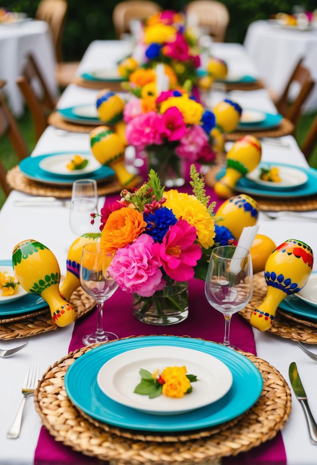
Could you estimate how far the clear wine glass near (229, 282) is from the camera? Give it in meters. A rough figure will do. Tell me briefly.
Its depth is about 1.5 meters.
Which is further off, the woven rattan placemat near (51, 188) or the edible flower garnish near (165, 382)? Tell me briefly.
The woven rattan placemat is farther.
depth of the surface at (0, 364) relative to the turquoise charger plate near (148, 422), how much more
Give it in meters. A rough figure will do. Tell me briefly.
Roughly 0.2 meters farther from the camera.
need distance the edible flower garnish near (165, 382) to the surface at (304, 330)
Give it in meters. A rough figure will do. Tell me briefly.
The distance is about 0.4 meters.
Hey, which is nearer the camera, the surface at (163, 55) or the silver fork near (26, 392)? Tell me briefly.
I'd say the silver fork near (26, 392).
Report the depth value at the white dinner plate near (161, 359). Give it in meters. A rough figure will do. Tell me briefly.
Looks like 1.4 meters.
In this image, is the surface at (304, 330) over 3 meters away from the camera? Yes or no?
no
